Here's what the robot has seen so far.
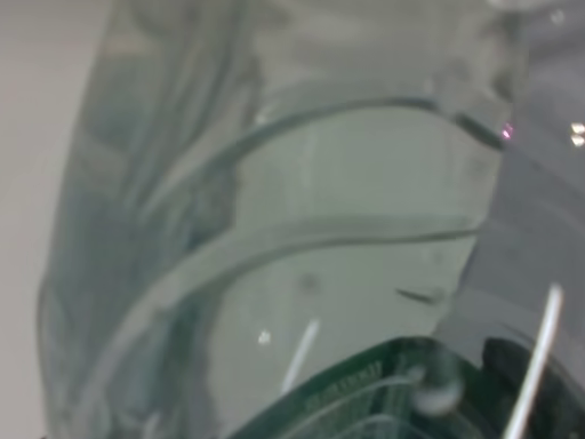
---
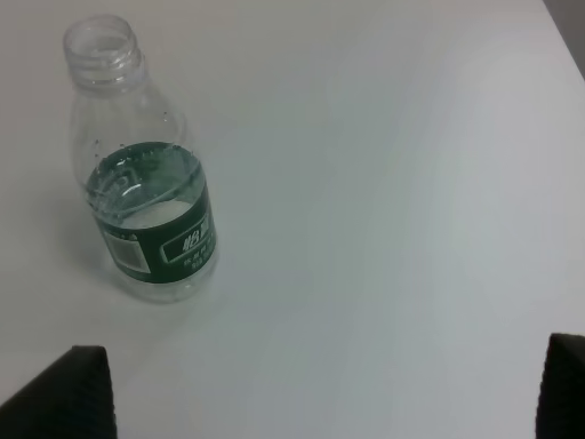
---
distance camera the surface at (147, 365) That's 0.367 metres.
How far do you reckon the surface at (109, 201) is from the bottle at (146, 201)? Approximately 0.017 metres.
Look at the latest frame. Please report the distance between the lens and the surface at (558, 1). Close to 0.744 metres.
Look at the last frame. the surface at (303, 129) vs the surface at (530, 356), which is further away The surface at (303, 129) is further.
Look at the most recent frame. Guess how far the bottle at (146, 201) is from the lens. Depth: 0.329 metres.
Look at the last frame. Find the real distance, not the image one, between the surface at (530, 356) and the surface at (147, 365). The distance is about 0.203 metres.
